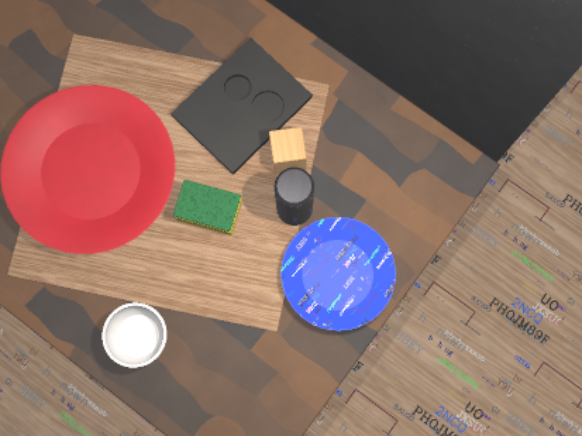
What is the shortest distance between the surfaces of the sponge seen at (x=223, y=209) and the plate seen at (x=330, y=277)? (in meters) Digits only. 0.083
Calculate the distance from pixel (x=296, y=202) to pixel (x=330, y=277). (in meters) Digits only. 0.160
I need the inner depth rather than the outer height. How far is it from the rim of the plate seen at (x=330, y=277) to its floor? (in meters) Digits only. 0.018
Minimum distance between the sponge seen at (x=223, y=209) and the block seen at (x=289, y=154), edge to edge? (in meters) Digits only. 0.062
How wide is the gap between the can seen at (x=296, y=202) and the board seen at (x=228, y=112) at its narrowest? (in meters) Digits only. 0.074
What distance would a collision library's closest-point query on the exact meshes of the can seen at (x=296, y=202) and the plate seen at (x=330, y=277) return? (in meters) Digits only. 0.009
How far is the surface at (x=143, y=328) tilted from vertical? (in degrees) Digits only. 90
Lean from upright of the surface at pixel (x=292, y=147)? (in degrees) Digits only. 90
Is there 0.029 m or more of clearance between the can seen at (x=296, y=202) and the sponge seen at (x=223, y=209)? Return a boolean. true
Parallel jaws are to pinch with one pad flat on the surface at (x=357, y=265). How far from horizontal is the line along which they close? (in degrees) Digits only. 90
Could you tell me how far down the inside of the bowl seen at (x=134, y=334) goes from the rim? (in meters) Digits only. 0.024
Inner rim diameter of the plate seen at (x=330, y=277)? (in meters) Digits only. 0.161
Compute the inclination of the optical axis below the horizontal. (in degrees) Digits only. 78
